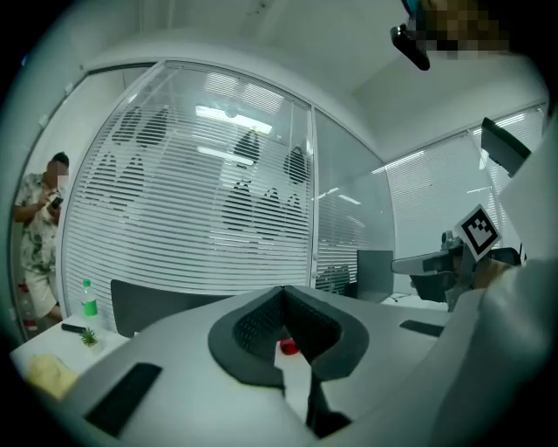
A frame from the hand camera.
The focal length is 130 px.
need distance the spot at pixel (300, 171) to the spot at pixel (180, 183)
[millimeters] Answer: 624 mm
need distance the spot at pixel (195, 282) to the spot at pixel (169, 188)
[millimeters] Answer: 391 mm
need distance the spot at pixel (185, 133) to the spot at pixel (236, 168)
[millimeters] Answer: 318 mm
